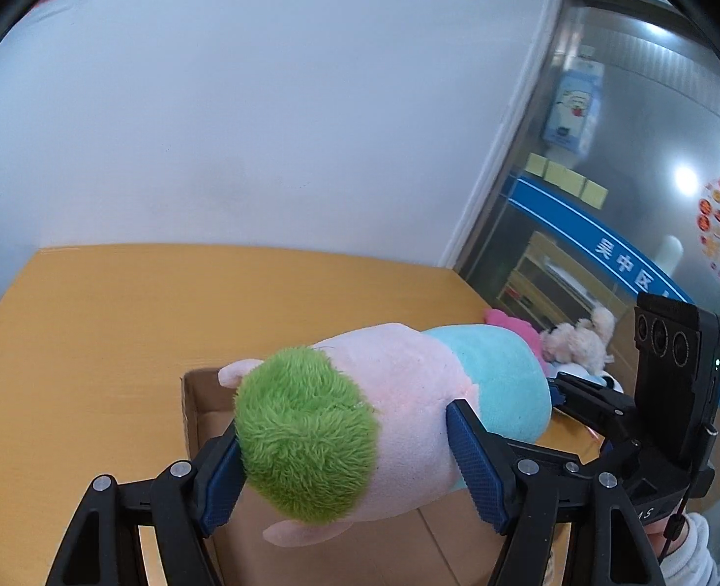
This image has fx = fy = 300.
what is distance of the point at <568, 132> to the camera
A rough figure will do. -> about 75 centimetres
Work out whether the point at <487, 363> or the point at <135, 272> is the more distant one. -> the point at <135, 272>
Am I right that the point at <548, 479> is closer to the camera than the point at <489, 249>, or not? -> yep
